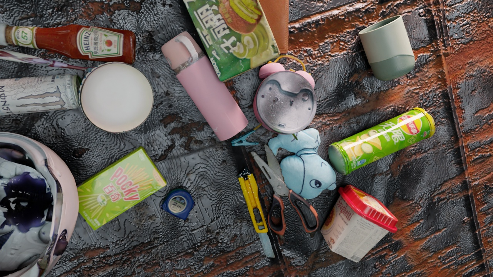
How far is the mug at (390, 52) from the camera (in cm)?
71.0
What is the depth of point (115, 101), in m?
0.564
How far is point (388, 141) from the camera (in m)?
0.705
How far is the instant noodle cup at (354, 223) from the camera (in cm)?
74.7
